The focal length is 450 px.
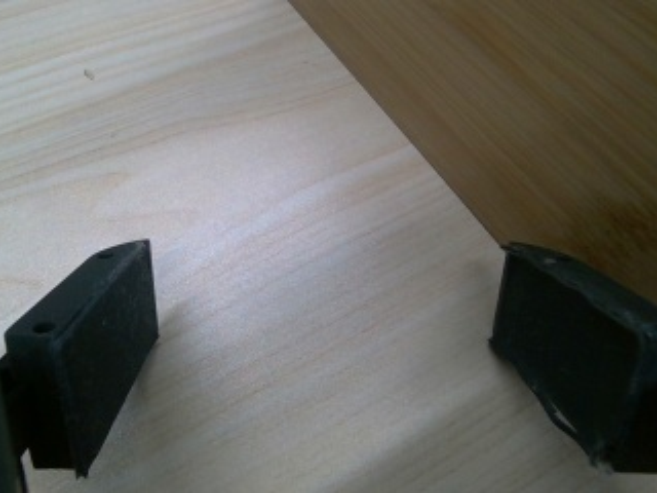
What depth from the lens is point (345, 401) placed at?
12.7 cm

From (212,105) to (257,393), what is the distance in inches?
4.33

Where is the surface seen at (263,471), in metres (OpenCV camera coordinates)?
(-0.017, 0.060, 0.117)

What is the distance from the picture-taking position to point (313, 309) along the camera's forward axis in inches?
5.45

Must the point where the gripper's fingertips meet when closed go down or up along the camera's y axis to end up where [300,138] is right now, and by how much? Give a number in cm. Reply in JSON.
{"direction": "up", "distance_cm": 4.8}

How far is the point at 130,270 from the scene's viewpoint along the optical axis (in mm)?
85

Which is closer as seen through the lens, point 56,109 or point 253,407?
point 253,407

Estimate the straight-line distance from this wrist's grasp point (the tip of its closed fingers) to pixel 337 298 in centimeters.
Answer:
2.8

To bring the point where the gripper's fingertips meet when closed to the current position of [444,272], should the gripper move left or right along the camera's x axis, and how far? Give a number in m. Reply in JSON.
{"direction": "right", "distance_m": 0.038}

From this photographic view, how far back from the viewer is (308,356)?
13.2 cm

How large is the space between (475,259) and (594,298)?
0.243ft

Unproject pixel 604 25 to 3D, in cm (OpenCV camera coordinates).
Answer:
(5.9, -4.7, 10.0)

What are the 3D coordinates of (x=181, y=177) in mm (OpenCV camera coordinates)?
(-52, -25, 155)

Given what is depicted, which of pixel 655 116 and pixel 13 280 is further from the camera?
pixel 13 280

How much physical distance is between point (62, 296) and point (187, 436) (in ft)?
0.213

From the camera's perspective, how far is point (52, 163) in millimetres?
152

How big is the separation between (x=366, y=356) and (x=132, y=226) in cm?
8.7

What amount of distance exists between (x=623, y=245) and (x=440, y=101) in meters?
0.069

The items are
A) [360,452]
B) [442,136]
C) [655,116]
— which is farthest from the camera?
[442,136]

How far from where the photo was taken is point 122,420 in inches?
4.30

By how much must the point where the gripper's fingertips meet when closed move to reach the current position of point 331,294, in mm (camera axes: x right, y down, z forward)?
(1, 8, 27)

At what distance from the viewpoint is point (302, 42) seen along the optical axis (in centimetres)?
19.2

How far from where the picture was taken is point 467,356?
0.137m

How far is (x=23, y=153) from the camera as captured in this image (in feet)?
0.499

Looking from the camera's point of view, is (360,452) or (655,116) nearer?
(655,116)

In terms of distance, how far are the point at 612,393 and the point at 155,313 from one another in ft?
0.315

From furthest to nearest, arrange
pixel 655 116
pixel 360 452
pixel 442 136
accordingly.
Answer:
pixel 442 136, pixel 360 452, pixel 655 116
